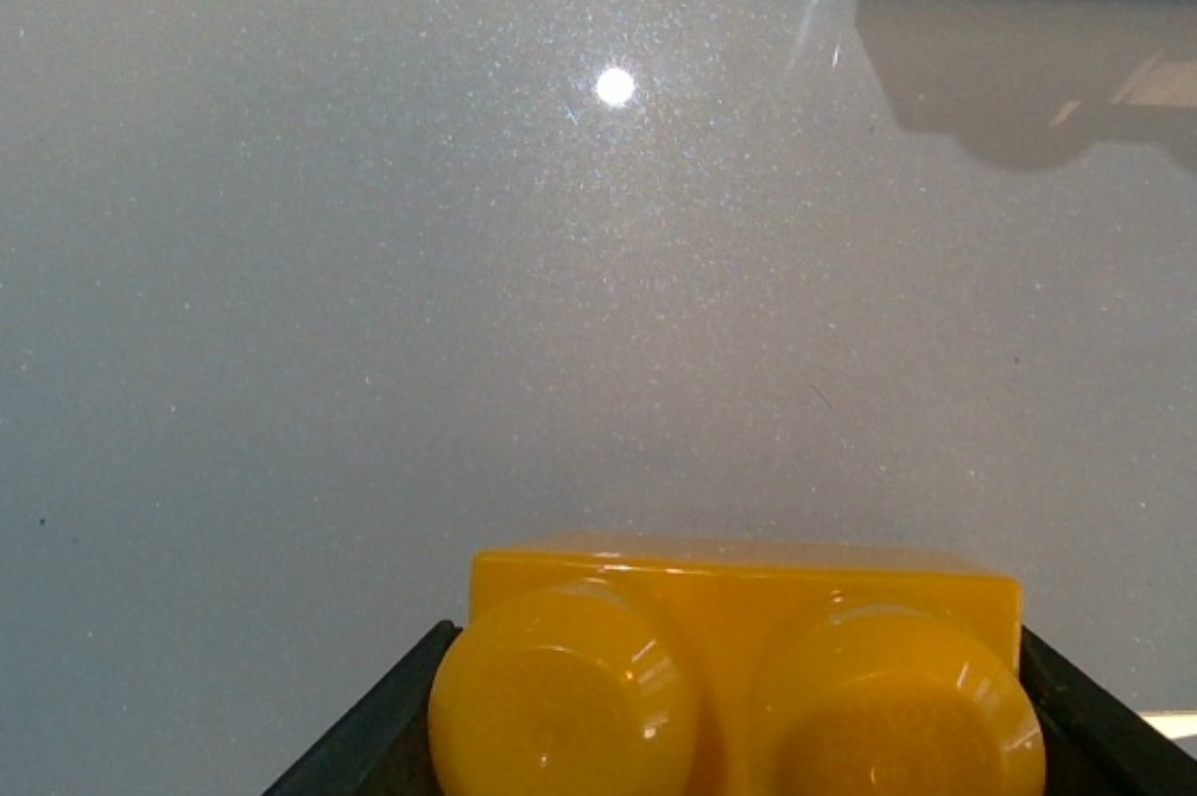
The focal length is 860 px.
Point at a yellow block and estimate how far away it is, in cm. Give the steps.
Location: (823, 700)
Endpoints: (434, 690), (1038, 736)
Apparent span = √((1038 − 434)² + (736 − 690)²) = 606 px
Actual span ≈ 5.5 cm
Depth = focal length × actual span ÷ apparent span = 860 × 5.5 ÷ 606 = 7.8 cm
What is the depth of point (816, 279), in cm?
13.7
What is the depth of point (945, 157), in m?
0.14
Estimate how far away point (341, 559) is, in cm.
14.3
